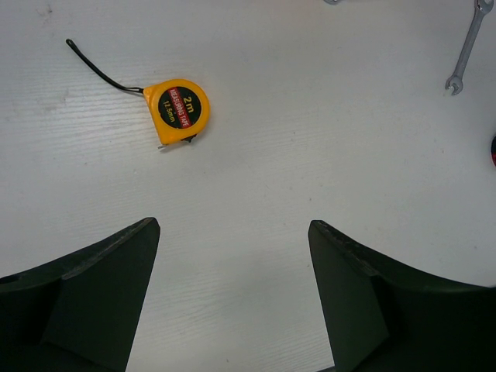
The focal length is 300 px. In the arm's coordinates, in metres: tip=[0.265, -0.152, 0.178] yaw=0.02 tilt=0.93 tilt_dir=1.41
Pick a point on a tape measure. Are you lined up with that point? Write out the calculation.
Tape measure: pixel (178, 104)
Going straight down, the gripper lands at: (202, 211)
Error right in the image ≈ -0.024 m
Error up in the image ≈ 0.101 m
Image right, in the arm's axes = (cos(yaw), sin(yaw)) = (cos(0.02), sin(0.02)) = (1.000, 0.020)
Image up, in the arm's axes = (-sin(yaw), cos(yaw)) = (-0.020, 1.000)
Move = error right × image right + error up × image up = -0.024 × (1.000, 0.020) + 0.101 × (-0.020, 1.000) = (-0.026, 0.101) m
Target = tip + move = (0.265, -0.152) + (-0.026, 0.101) = (0.239, -0.051) m
Length of the move = √((-0.026)² + 0.101²) = 0.104 m
Lined up (within 0.02 m)? 0.104 ≥ 0.02, so no
